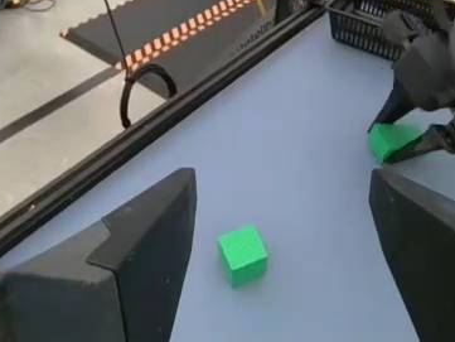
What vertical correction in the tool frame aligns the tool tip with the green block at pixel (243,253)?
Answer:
14.0 cm down.
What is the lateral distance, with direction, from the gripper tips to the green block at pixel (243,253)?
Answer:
1.2 cm to the left.
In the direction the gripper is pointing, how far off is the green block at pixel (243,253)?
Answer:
15.3 cm.
